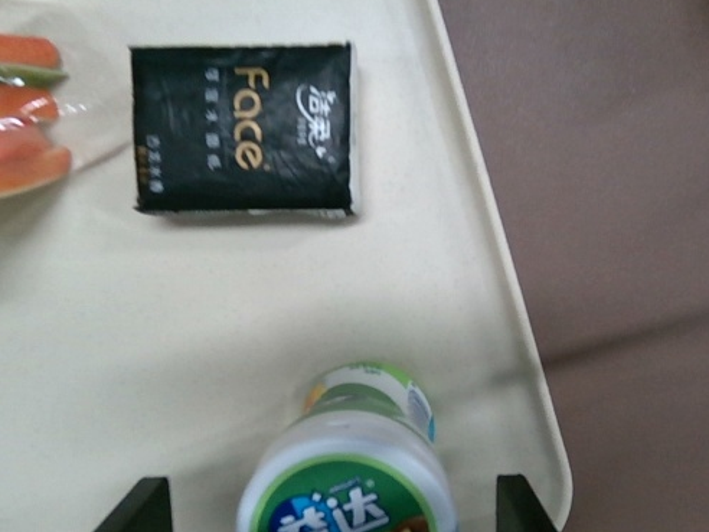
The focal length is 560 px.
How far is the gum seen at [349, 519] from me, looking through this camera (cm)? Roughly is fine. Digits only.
13
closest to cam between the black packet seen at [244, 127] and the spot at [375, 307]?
black packet seen at [244, 127]
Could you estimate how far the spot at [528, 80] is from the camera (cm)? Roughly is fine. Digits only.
20
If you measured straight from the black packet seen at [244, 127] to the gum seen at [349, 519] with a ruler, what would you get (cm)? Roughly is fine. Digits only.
12
